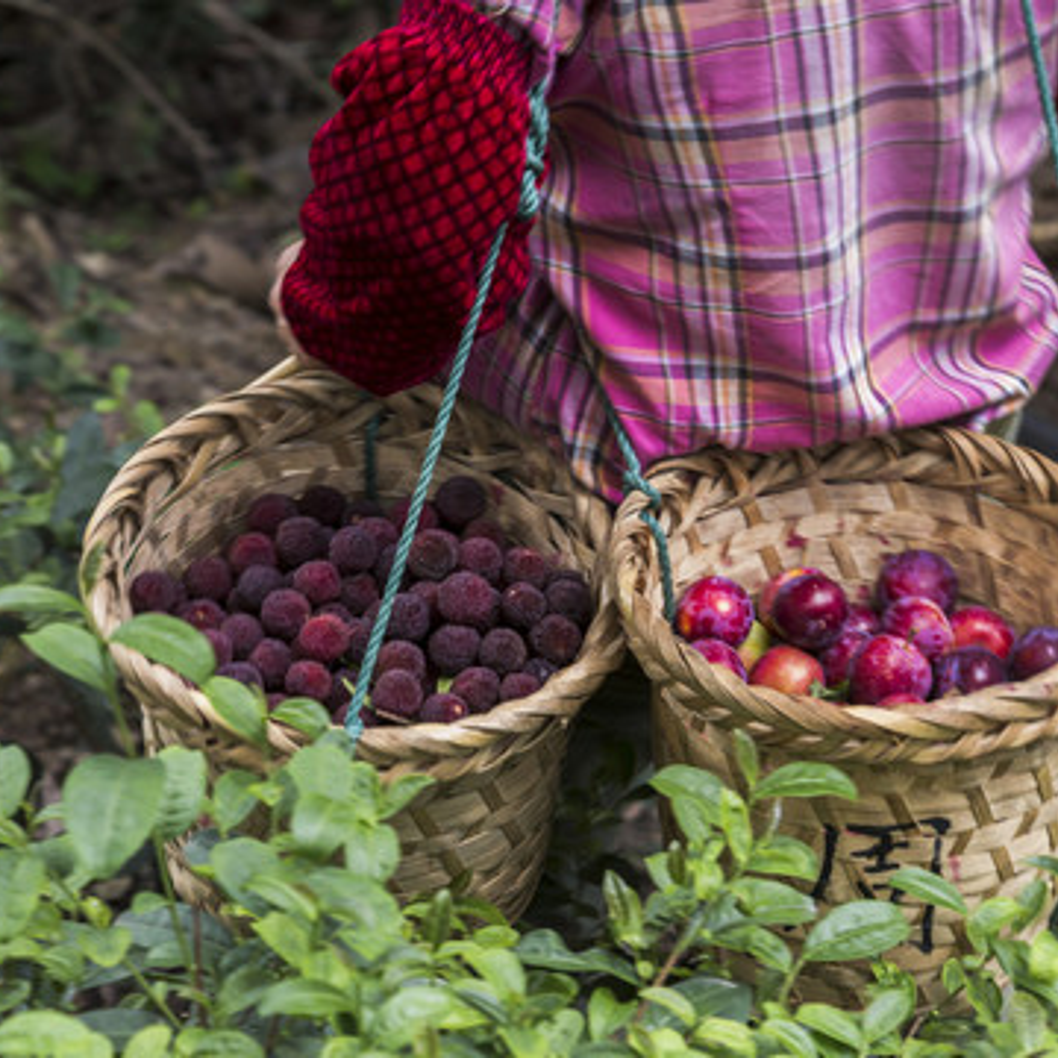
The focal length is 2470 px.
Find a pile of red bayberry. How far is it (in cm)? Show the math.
Location: (336, 601)
Opposite edges: (130, 589), (589, 618)
Apparent size = √((589 − 130)² + (618 − 589)²) = 460 px
Real size ≈ 27.9 cm
Distance from the camera = focal length × real size ÷ apparent size = 2470 × 27.9 ÷ 460 = 149.8 cm
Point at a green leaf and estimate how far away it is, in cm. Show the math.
Location: (110, 809)
Opposite edges: (89, 874), (127, 759)
Apparent size = √((127 − 89)² + (874 − 759)²) = 121 px
Real size ≈ 5.3 cm
Distance from the camera = focal length × real size ÷ apparent size = 2470 × 5.3 ÷ 121 = 108.2 cm
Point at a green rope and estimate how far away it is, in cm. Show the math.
Location: (445, 404)
Opposite edges: (351, 739), (545, 80)
Apparent size = √((545 − 351)² + (739 − 80)²) = 687 px
Real size ≈ 38.4 cm
Distance from the camera = focal length × real size ÷ apparent size = 2470 × 38.4 ÷ 687 = 138.1 cm
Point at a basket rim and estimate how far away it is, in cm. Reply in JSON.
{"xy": [880, 721], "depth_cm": 130.1}
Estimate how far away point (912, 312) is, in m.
1.55
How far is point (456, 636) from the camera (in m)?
1.48
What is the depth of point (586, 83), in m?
1.42
